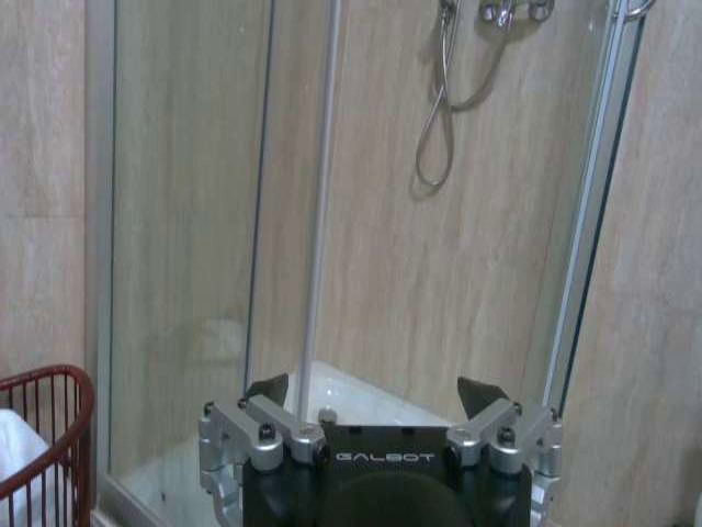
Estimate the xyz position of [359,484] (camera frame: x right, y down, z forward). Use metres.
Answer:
(0.001, 0.056, 0.124)

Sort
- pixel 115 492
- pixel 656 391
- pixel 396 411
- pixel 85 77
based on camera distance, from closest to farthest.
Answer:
pixel 85 77
pixel 115 492
pixel 656 391
pixel 396 411

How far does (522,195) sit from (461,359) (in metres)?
0.450

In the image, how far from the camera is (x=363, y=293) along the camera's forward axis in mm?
1358

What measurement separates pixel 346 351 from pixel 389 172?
542 millimetres

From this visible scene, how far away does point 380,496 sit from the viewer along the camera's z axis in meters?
0.122

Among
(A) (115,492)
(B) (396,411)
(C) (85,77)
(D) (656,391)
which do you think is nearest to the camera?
(C) (85,77)

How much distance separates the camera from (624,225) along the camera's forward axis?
3.314 ft

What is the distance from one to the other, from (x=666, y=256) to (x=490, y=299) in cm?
46.4

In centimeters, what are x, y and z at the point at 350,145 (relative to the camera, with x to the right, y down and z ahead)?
(-2.2, -34.6, 134.3)

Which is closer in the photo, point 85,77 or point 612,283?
point 85,77

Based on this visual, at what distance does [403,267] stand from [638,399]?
75.4 cm

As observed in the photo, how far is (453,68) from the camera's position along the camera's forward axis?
46.33 inches

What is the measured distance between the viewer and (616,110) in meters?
0.668

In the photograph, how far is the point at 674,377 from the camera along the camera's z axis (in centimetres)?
98.5

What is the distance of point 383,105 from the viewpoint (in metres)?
1.283

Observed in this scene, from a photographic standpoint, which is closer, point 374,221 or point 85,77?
point 85,77

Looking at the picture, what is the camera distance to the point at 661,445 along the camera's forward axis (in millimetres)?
1008

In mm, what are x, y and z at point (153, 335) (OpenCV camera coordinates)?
(-435, 108, 760)

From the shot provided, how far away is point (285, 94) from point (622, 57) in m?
0.617

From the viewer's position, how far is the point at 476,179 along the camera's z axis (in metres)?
1.168

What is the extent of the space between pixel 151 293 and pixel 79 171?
8.20 inches

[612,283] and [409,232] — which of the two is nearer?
[612,283]
